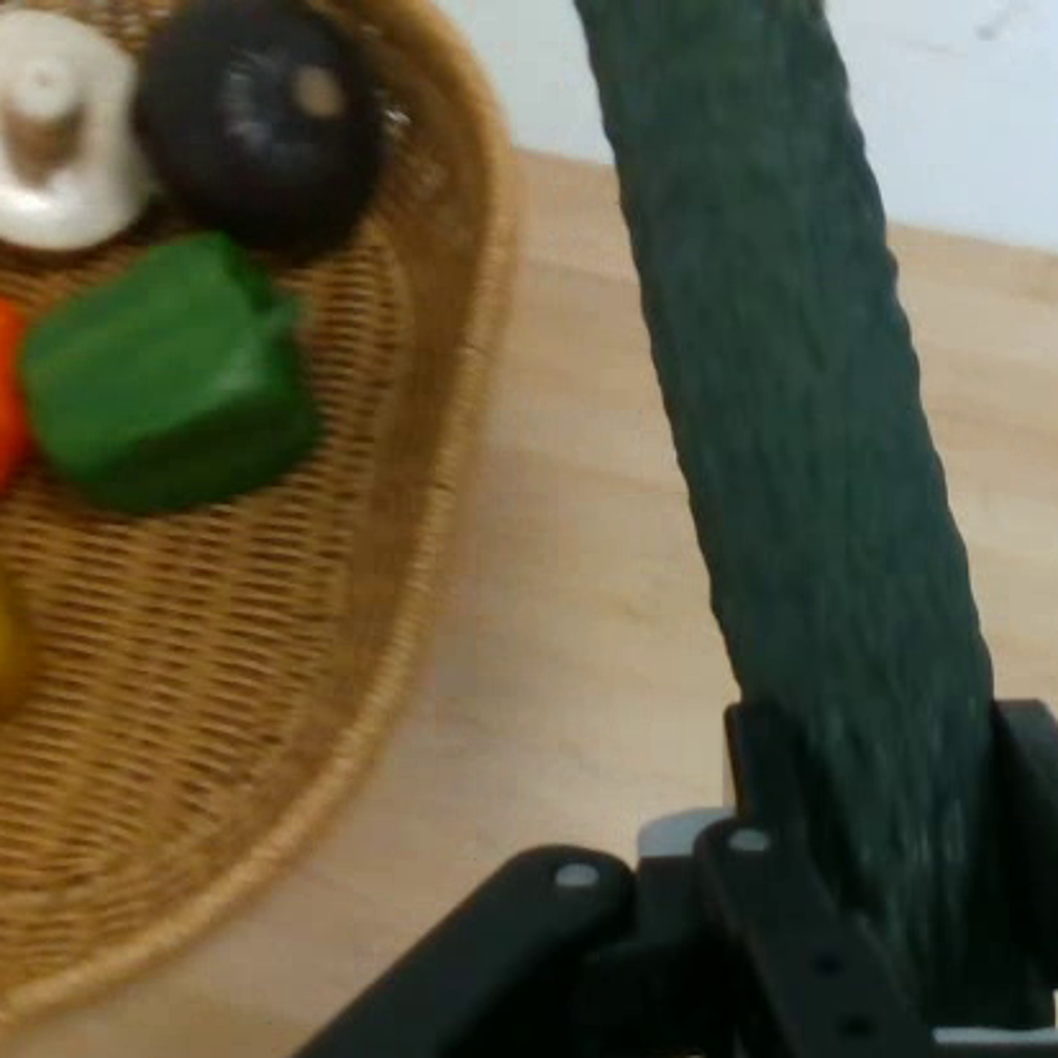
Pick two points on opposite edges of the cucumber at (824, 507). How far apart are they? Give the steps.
Physical size ≈ 3.2 cm
Endpoints: (697, 538), (944, 479)
Size in the image = √((944 - 697)² + (538 - 479)²) = 254 px
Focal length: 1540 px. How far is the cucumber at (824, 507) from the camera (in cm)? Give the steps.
Depth = focal length · physical size / size in the image = 1540 · 3.2 / 254 = 19.4 cm
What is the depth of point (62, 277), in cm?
54.4
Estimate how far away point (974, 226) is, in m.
0.542
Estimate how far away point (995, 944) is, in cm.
18.5
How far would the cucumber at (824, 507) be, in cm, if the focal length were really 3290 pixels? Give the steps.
Depth = focal length · physical size / size in the image = 3290 · 3.2 / 254 = 41.4 cm
